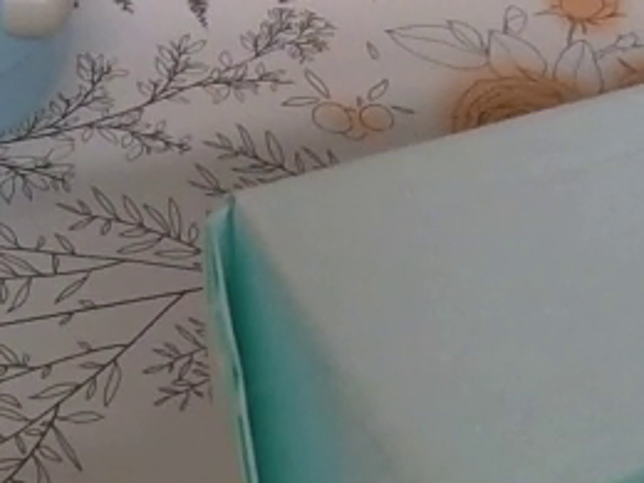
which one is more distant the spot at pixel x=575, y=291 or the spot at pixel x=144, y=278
spot at pixel x=144, y=278
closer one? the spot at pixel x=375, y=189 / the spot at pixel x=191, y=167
spot at pixel x=375, y=189
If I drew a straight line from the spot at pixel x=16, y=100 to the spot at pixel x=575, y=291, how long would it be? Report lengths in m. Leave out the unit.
0.140
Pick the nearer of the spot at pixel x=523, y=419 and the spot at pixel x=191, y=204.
spot at pixel x=523, y=419
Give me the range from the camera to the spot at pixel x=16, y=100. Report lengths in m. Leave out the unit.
0.186
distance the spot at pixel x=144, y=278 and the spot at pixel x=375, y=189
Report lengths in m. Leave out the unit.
0.117
